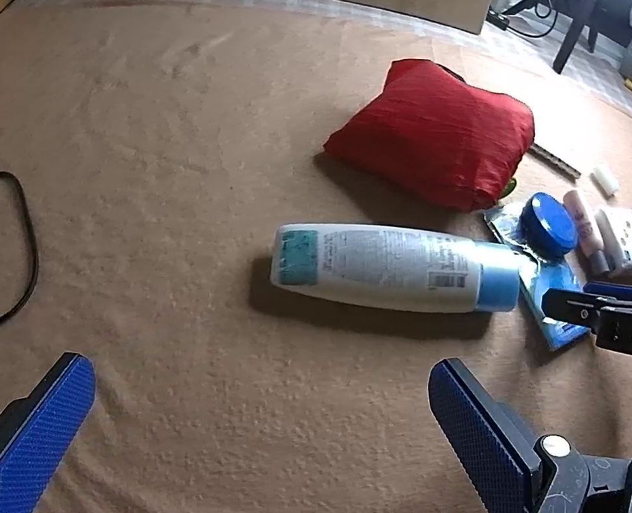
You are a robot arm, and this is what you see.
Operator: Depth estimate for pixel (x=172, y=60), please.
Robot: Roughly 30.8cm.
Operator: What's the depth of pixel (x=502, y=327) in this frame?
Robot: 23.3cm, roughly.
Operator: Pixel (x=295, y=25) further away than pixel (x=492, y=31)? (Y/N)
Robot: N
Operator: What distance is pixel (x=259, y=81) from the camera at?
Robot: It's 30.6cm away.
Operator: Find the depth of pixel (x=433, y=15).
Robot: I'd say 40.3cm.
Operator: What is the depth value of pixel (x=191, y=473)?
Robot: I'd say 17.0cm.
